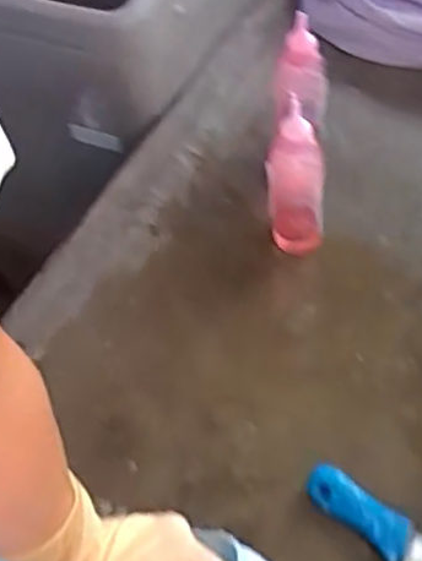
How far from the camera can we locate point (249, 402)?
0.648m

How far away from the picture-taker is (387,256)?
706mm

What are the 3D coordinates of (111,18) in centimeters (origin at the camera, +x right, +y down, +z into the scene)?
(-10.2, -26.3, 71.8)

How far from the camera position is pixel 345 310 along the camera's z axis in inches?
26.76

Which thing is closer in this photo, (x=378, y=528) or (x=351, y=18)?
(x=378, y=528)

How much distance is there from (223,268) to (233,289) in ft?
0.085

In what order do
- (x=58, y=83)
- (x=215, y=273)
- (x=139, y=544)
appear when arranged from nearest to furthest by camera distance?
(x=139, y=544) → (x=215, y=273) → (x=58, y=83)

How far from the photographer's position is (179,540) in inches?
21.51

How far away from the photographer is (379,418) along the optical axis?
0.632 metres

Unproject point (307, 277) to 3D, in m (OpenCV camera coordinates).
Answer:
(0.092, -0.004, 0.710)

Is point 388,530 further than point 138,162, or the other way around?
point 138,162

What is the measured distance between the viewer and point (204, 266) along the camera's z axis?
2.381 feet

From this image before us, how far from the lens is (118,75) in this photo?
765 millimetres

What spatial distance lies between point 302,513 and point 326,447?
0.176 ft

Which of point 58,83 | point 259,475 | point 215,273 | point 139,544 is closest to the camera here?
point 139,544

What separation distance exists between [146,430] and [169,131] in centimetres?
30.2

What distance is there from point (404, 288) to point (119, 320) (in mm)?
263

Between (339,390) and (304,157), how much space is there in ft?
0.662

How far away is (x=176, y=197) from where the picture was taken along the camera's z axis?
762mm

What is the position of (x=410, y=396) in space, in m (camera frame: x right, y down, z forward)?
(0.167, 0.095, 0.639)

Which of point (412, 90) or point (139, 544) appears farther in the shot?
point (412, 90)

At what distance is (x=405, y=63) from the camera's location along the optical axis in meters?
0.832

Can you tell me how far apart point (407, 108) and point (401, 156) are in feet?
0.251
